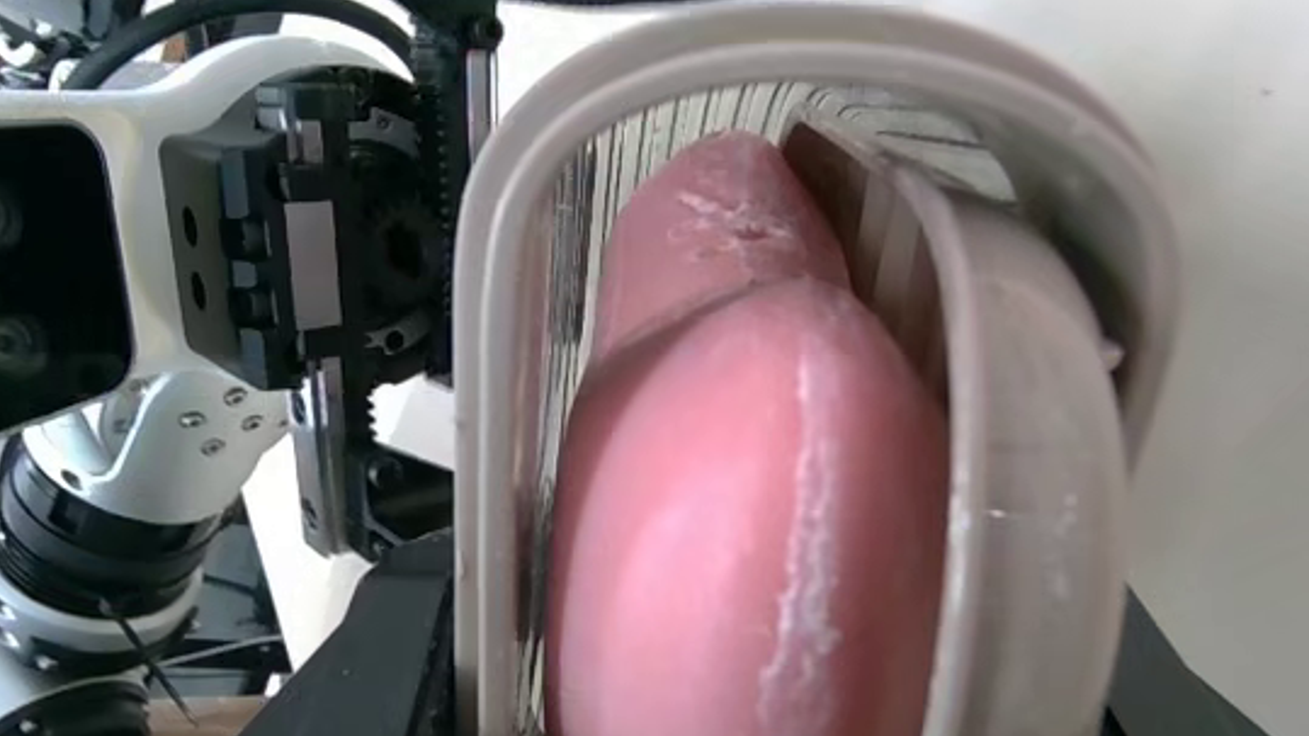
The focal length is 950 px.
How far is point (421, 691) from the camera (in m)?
0.06
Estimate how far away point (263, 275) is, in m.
0.14
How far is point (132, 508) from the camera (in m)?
0.26
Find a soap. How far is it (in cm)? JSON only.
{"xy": [744, 640], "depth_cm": 5.4}
